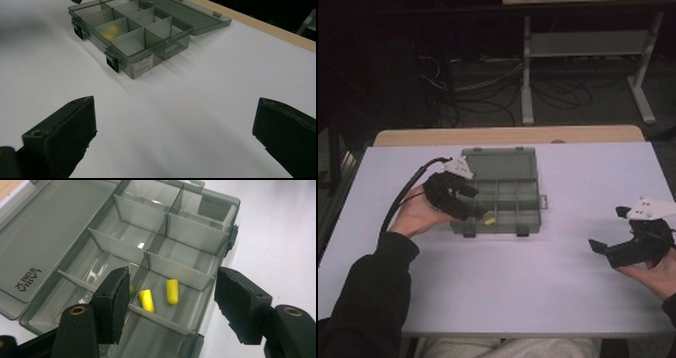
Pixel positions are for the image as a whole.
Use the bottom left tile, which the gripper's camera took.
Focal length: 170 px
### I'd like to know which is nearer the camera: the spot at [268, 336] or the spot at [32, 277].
spot at [268, 336]

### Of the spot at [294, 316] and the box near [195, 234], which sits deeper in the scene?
box near [195, 234]

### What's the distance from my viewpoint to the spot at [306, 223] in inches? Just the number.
8.6

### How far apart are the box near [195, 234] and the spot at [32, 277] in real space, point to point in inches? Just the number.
6.9

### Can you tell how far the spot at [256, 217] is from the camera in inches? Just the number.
8.8

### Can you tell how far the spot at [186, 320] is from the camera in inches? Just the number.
6.7

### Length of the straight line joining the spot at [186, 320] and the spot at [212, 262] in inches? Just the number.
2.9

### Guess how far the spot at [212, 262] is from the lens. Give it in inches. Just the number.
7.7

